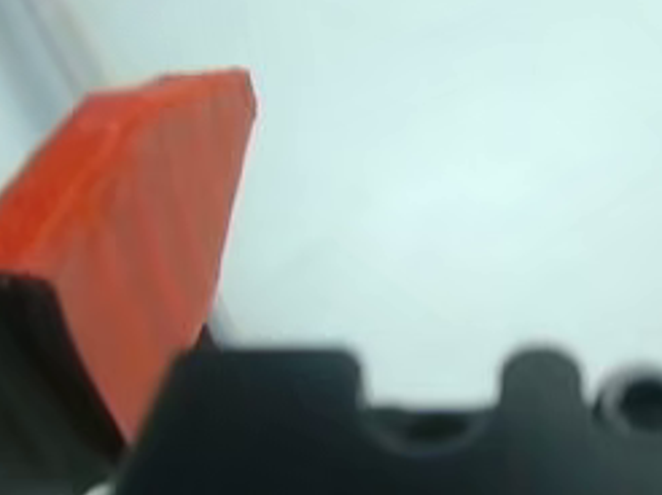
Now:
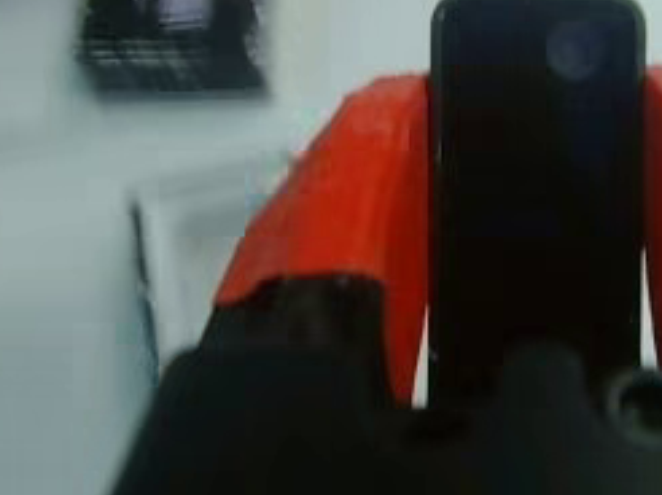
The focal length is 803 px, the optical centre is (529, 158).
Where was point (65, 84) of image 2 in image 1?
out of view
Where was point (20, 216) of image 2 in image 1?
out of view
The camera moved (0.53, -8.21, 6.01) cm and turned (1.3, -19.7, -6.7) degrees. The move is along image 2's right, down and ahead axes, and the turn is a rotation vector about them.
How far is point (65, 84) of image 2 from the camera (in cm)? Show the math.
Same point in image 1: out of view, so can't triangulate
Depth by eye ≈ 26.1 cm
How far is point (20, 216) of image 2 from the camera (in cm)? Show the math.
Same point in image 1: out of view, so can't triangulate
Depth by eye ≈ 23.7 cm
